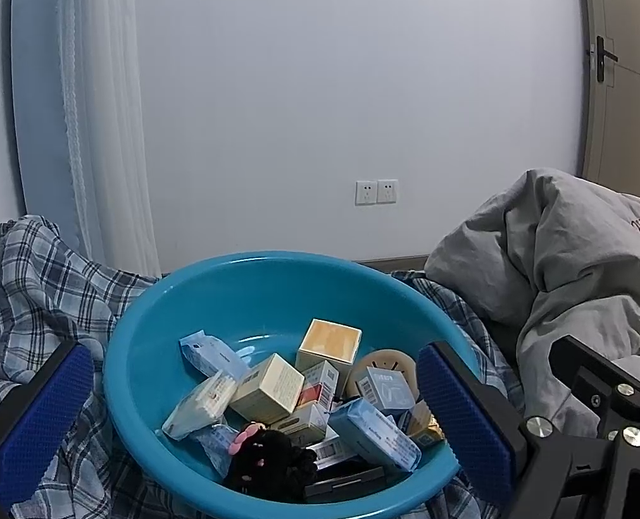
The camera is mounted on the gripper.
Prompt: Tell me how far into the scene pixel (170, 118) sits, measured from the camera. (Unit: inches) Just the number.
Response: 46.2

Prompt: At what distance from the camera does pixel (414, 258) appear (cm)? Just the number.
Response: 164.5

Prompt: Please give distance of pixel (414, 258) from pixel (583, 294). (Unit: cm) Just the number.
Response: 130.7

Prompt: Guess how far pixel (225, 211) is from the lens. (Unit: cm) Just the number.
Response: 136.8

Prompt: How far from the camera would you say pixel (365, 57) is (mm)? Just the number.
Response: 1232

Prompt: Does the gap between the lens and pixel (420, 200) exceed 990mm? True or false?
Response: True

